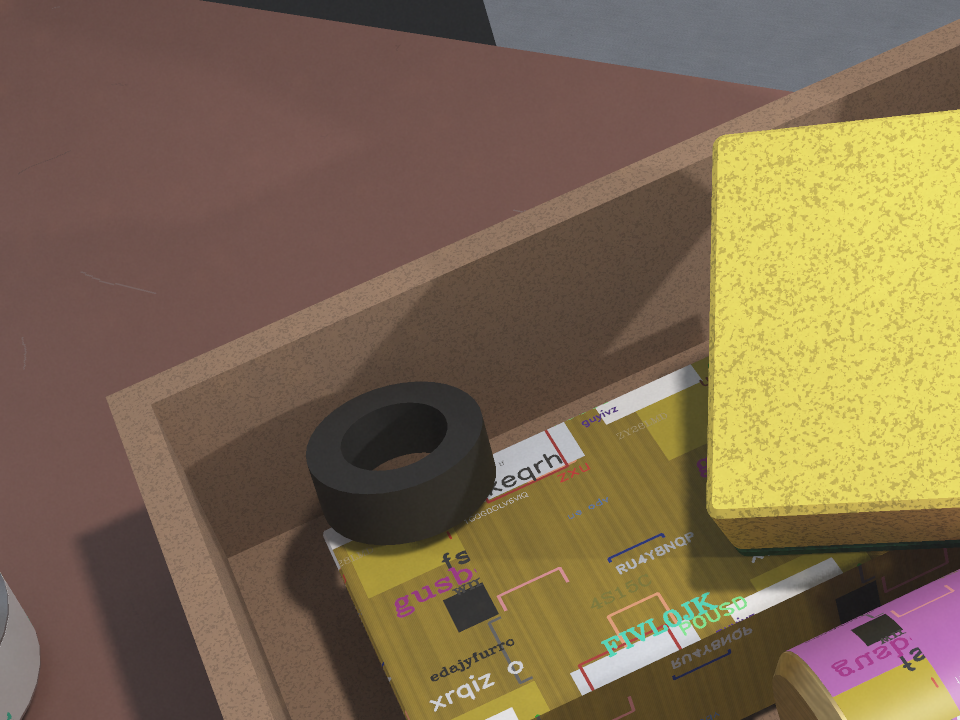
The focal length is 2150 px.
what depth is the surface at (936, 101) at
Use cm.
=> 67.8 cm
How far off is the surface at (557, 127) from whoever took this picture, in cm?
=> 81.0 cm
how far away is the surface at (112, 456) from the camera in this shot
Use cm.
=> 74.0 cm
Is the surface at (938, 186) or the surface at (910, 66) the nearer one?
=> the surface at (938, 186)
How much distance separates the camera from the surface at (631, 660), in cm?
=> 56.8 cm
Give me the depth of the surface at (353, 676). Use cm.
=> 64.1 cm
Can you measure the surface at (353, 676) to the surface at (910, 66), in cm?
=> 25.4 cm
